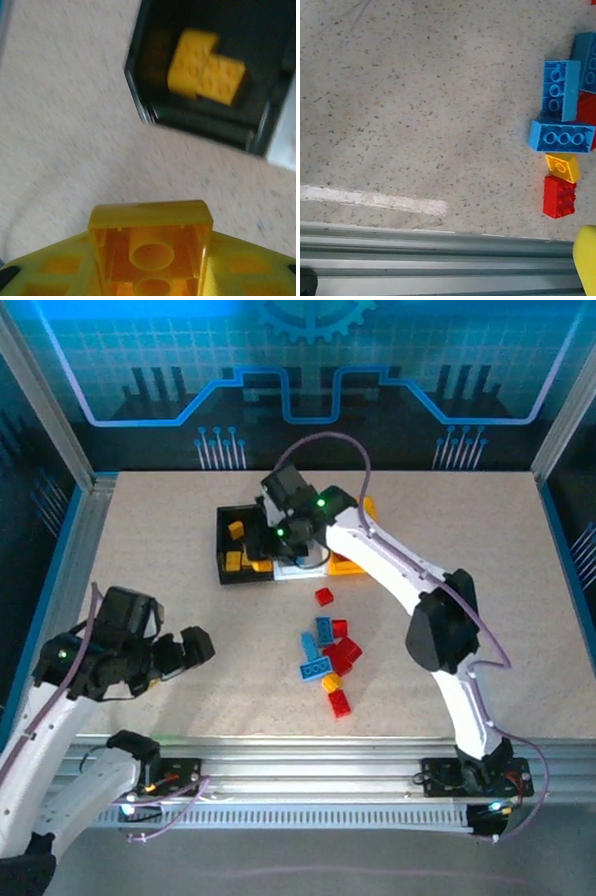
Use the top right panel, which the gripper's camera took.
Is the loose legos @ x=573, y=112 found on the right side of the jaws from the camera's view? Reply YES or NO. YES.
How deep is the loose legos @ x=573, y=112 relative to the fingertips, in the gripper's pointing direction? Roughly 22.1 cm.
